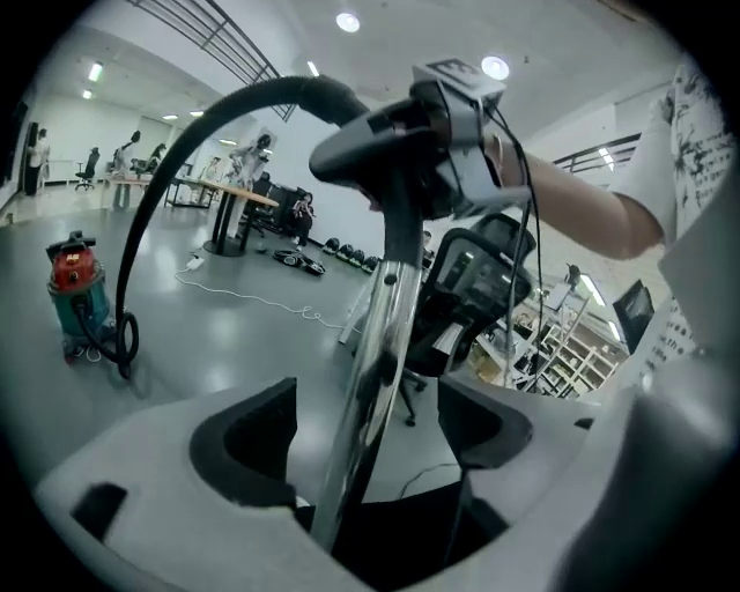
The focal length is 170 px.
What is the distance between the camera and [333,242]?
4090mm

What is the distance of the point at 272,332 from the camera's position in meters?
1.139

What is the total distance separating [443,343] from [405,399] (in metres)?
0.525

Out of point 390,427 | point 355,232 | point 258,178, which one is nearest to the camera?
point 390,427

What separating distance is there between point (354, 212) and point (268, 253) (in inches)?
97.31

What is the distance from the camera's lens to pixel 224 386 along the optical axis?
0.644 m

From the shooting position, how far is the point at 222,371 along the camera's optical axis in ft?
2.295

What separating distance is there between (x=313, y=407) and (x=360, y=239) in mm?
3989

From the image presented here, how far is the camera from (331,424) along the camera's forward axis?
2.498ft

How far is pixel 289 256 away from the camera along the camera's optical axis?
7.622ft

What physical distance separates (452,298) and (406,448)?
868 millimetres

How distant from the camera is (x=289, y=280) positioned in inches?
77.61

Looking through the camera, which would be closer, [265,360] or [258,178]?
[265,360]

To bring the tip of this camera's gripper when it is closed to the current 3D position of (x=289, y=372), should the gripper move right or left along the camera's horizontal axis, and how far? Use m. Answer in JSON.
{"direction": "left", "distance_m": 0.482}

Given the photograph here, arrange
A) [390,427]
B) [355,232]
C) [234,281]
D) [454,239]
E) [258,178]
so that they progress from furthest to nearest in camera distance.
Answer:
[355,232]
[258,178]
[234,281]
[390,427]
[454,239]

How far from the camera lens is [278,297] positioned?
1.544 m

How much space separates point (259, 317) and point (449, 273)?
130.3cm

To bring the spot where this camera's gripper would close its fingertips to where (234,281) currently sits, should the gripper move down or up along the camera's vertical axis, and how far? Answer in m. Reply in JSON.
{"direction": "up", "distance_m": 0.174}

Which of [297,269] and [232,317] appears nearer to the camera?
[232,317]

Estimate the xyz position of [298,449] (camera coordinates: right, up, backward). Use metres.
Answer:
(-0.311, -0.679, -0.584)

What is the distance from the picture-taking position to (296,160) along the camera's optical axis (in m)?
3.622

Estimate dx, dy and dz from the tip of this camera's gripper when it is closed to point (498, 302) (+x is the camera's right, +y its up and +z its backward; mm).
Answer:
(576, 17, -578)

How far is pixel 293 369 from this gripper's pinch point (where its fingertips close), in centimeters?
105.3

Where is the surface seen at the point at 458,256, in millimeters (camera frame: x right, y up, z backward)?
(373, 162, -684)

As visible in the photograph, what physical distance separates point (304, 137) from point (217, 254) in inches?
158.61

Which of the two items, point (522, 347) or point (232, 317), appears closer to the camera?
point (232, 317)

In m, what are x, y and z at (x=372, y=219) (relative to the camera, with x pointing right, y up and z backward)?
(0.070, 1.866, -4.119)
